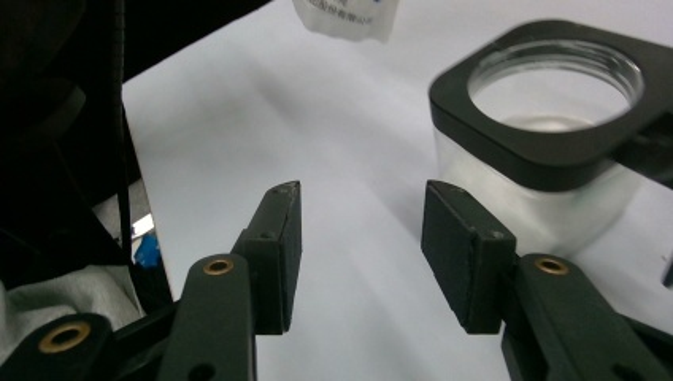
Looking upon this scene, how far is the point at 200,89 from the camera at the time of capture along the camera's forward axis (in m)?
0.389

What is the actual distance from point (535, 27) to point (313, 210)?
0.513 ft

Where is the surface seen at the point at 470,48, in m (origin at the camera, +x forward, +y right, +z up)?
(0.293, 0.115, 0.121)

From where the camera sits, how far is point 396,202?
0.216 m

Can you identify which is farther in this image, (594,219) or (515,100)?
(515,100)

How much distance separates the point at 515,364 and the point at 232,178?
0.802ft

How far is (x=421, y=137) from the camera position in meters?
0.245

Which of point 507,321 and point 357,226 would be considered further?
point 357,226

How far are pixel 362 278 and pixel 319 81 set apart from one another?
0.680ft

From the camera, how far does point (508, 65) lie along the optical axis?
0.156 metres

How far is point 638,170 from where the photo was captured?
10.8 centimetres

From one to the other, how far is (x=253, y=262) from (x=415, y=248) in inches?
5.36

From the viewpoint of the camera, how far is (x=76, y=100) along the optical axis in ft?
1.022

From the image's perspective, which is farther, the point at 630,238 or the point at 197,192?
the point at 197,192

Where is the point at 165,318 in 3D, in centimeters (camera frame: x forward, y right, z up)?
(6.6, -3.3, -2.5)

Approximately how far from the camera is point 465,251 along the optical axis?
7.6cm

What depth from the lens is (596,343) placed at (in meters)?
0.050

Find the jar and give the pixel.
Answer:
(554, 127)
